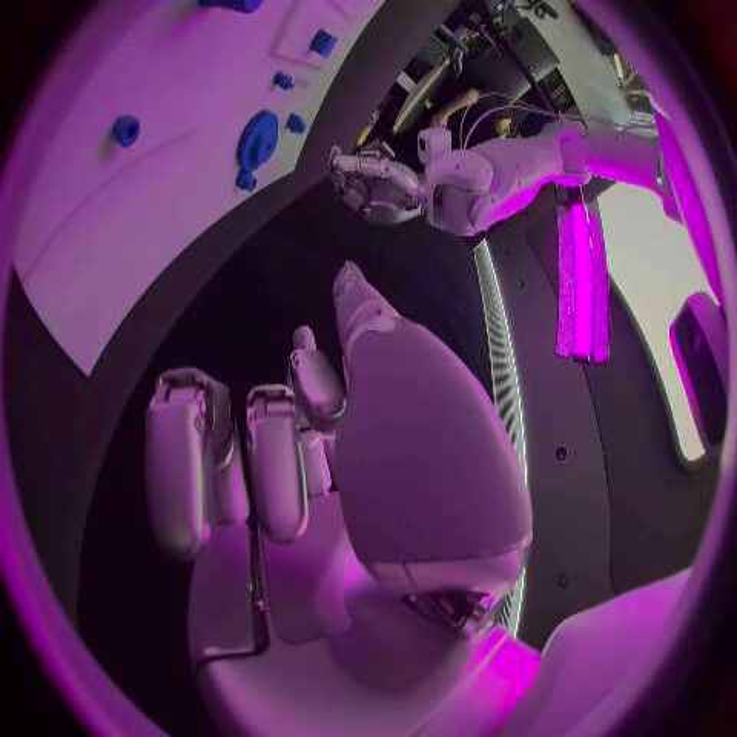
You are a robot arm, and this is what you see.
Prompt: For this image, determine the depth of the surface at 532,249. (Unit: feet)
Response: 5.2

Prompt: Distance of the surface at 492,277 from the lens in feet?
Response: 6.5

Prompt: Looking at this photo, would you say the surface at 300,171 is nearer to the camera than the surface at 223,212? Reply YES or NO.
Response: NO

Prompt: How far into the scene is the surface at 195,234, counting from the camera in feet?
Response: 0.6

Prompt: Is the camera closer to the surface at 518,360 than to the surface at 496,294? Reply YES or NO.
Response: YES

Prompt: What's the 3D distance the surface at 223,212 to the surface at 532,249 in feet?
Response: 8.3

Prompt: I'm wondering how far the surface at 300,171 is from the surface at 518,360. (Unit: feet)
Response: 5.8

